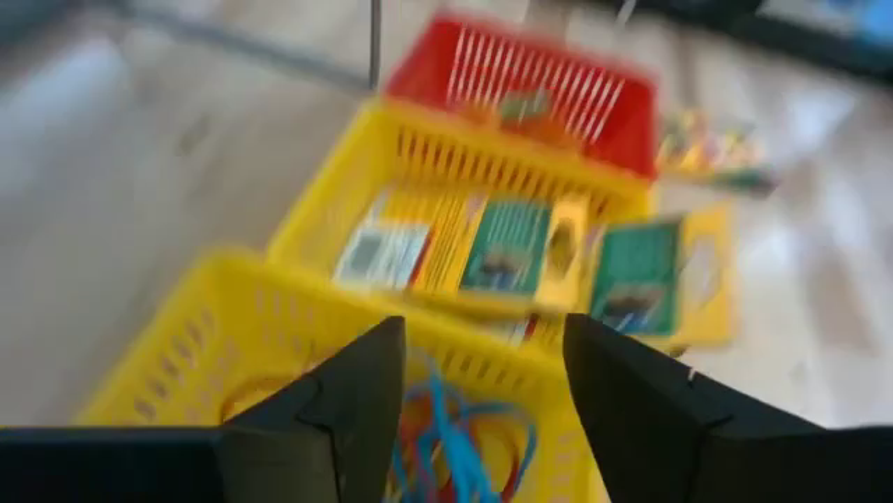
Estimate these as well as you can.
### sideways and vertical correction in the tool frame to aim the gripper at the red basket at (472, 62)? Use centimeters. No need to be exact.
It's 1 cm right and 8 cm up.

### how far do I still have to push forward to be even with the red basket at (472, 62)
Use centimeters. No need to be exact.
25 cm in the pointing direction.

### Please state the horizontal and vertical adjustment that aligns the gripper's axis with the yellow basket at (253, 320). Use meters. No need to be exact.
Move 0.09 m left and 0.03 m down.

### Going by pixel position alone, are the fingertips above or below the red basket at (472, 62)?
The fingertips appear below the red basket at (472, 62) in the photo.

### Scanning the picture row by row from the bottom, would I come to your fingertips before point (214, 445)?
No.

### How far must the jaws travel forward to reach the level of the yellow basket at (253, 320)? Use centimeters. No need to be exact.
The yellow basket at (253, 320): 7 cm.

